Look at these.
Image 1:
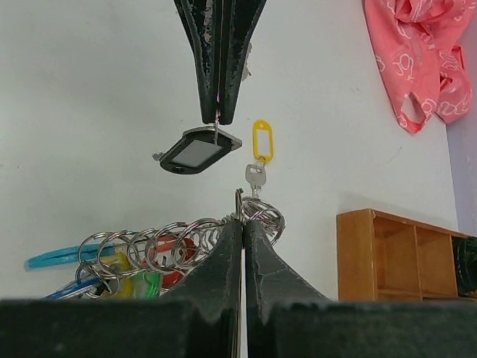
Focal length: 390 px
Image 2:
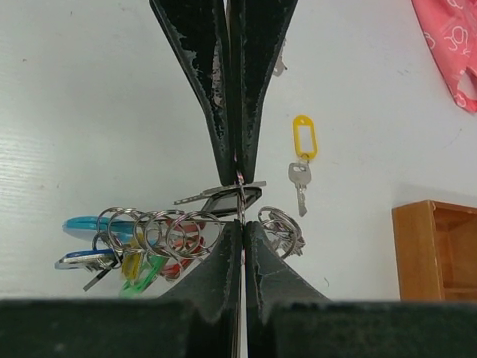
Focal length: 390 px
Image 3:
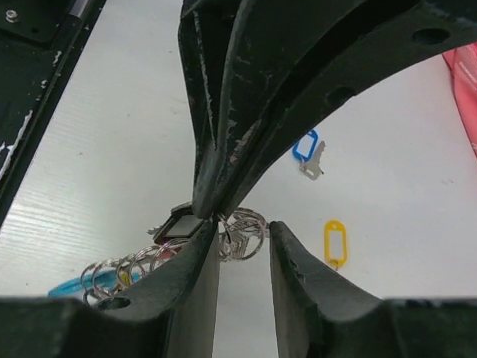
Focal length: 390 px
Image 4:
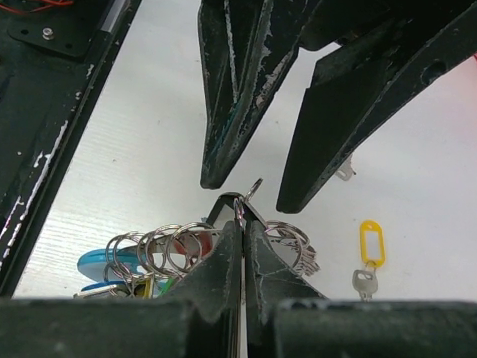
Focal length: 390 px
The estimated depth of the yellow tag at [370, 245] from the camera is 37.3 cm.
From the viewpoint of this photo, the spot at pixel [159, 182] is 34.5 cm away.
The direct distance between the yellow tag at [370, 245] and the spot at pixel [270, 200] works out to 10.7 cm.
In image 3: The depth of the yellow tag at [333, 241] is 38.8 cm.
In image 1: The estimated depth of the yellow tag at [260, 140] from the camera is 41.6 cm.
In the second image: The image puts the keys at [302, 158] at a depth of 38.5 cm.
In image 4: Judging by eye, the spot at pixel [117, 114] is 36.5 cm from the camera.
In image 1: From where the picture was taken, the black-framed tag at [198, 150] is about 17.3 cm away.
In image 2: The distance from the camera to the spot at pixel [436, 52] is 53.4 cm.
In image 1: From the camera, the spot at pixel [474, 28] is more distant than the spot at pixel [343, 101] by 18.1 cm.
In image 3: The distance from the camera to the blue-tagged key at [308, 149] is 42.3 cm.
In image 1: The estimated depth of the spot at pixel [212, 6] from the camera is 12.3 cm.
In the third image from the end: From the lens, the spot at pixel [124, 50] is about 33.6 cm away.
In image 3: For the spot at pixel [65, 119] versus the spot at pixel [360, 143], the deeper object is the spot at pixel [360, 143].
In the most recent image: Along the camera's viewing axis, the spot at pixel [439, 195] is 43.0 cm out.
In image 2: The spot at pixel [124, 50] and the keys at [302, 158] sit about 19.0 cm from each other.
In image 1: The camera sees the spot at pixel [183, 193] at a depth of 35.1 cm.
